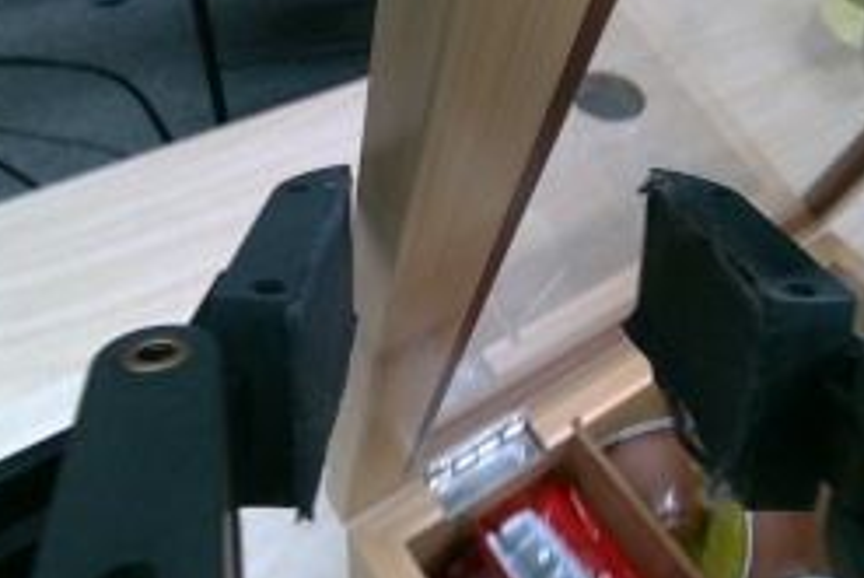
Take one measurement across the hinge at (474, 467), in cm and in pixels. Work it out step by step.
Real size ≈ 3.7 cm
Endpoints: (434, 495), (530, 431)
Apparent size = √((530 − 434)² + (495 − 431)²) = 115 px
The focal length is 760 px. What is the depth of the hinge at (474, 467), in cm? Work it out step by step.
Distance = focal length × real size / apparent size = 760 × 3.7 / 115 = 24.5 cm
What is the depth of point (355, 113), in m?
0.457
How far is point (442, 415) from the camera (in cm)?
19.8
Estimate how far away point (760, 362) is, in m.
0.073
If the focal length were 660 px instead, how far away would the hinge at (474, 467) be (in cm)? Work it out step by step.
Distance = focal length × real size / apparent size = 660 × 3.7 / 115 = 21.2 cm
